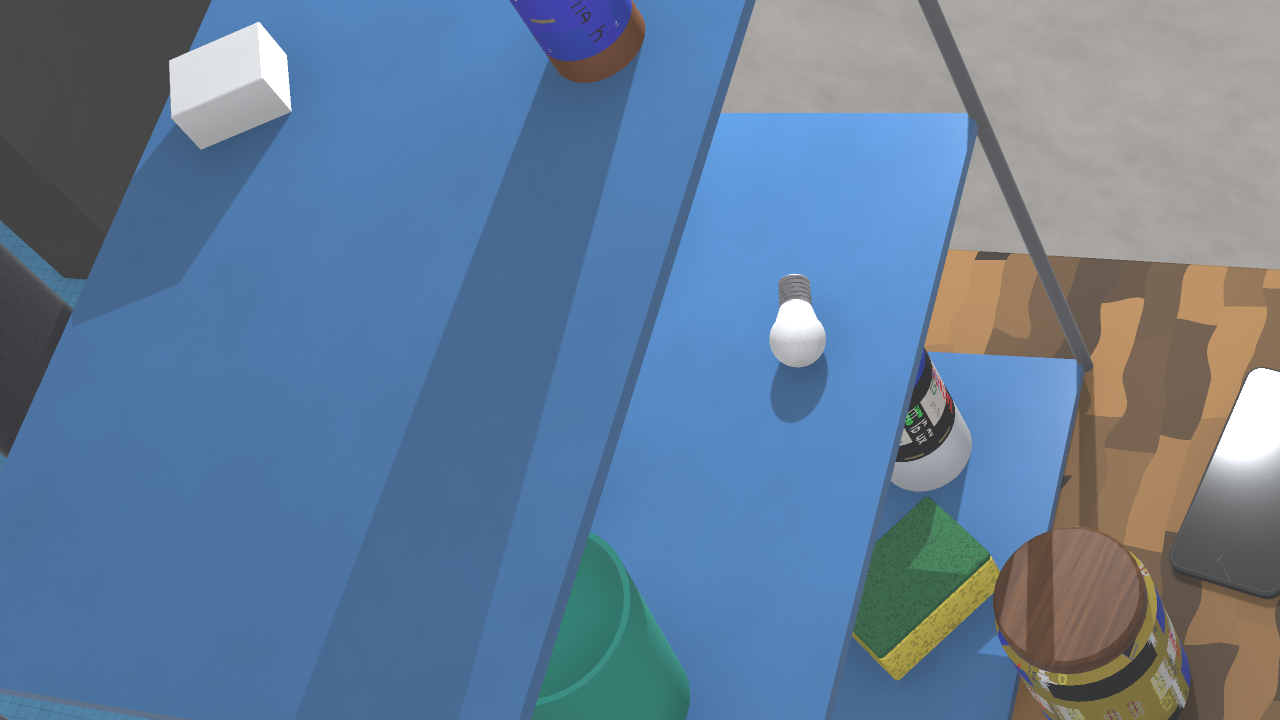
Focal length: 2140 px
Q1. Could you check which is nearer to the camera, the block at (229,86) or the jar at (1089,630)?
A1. The nearer one is the block.

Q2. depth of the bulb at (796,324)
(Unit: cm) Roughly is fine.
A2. It's about 108 centimetres away.

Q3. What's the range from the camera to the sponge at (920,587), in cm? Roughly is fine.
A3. 126 centimetres, roughly.

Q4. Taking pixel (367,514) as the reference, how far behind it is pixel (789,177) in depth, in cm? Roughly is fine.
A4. 35 centimetres.

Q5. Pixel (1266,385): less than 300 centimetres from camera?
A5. Yes

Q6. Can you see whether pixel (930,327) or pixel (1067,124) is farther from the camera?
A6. It's pixel (1067,124).

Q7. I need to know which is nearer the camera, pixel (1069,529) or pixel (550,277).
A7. Looks like pixel (550,277).

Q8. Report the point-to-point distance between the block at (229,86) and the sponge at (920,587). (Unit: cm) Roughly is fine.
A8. Around 54 centimetres.

